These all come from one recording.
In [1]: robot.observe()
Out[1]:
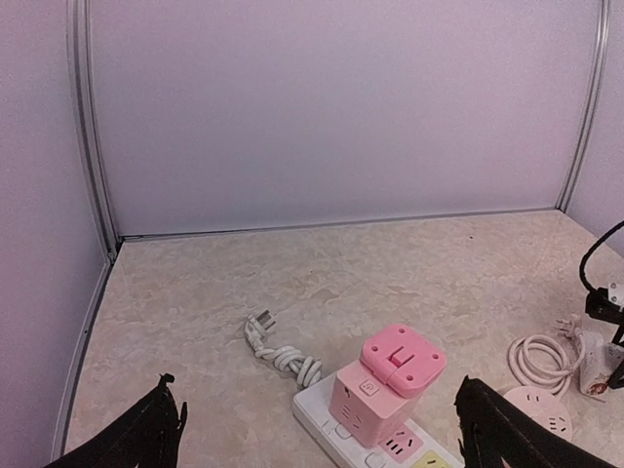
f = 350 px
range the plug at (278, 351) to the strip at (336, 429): 0.115 m
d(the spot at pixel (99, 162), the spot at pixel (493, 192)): 0.863 m
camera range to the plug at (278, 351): 0.364 m
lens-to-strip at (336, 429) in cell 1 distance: 0.278 m
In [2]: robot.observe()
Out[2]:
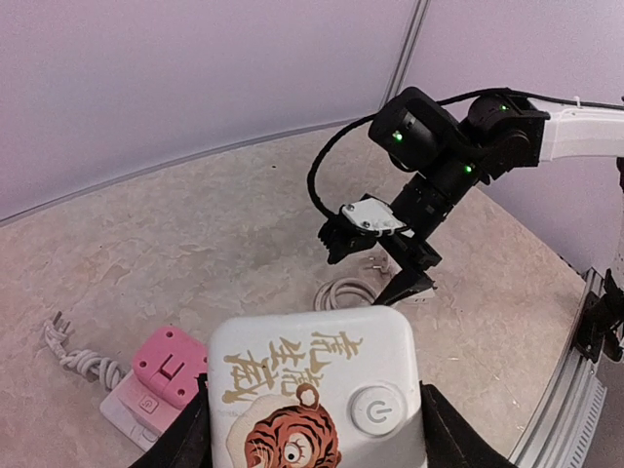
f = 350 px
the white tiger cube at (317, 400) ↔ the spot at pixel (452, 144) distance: 0.292 m
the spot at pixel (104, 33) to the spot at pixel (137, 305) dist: 0.392 m
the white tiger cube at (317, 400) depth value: 0.078 m
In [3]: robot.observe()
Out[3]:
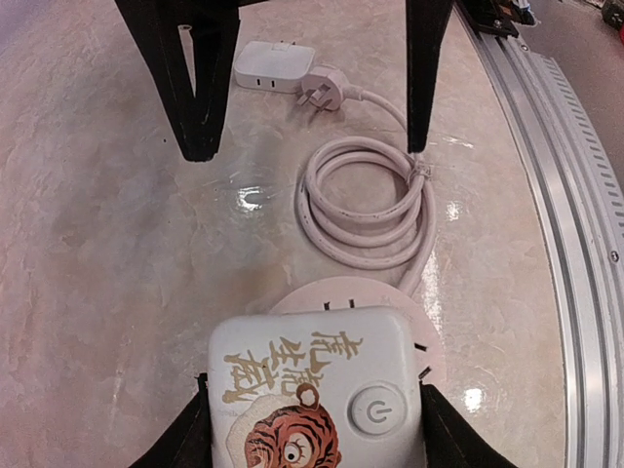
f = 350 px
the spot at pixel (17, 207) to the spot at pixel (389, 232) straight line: 0.308 m
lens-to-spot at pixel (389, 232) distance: 0.217 m
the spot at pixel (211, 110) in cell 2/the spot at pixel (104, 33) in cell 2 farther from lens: the spot at pixel (211, 110) in cell 2
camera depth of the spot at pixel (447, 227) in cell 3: 0.223 m
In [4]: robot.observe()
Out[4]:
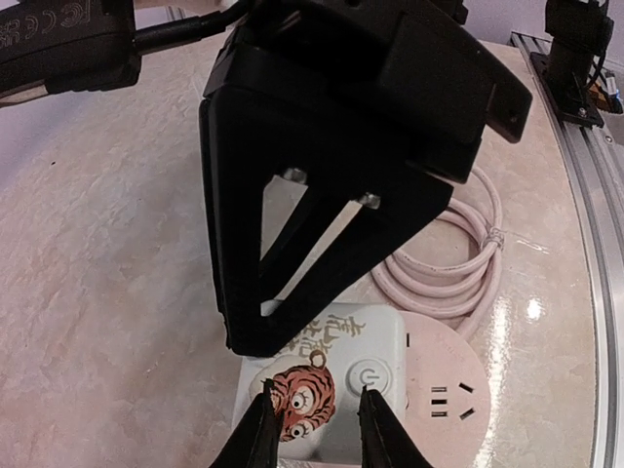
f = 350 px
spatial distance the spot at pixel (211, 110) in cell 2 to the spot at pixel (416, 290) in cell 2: 0.494 m
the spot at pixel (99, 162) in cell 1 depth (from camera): 0.505 m
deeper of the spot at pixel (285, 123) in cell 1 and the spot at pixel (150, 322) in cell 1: the spot at pixel (285, 123) in cell 1
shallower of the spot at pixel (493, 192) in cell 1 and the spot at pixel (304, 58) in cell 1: the spot at pixel (304, 58) in cell 1
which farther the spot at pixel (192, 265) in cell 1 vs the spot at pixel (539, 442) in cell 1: the spot at pixel (192, 265) in cell 1
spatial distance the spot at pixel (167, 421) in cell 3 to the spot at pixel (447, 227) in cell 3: 0.215 m
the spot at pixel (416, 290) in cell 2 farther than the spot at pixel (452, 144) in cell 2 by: 0.069 m
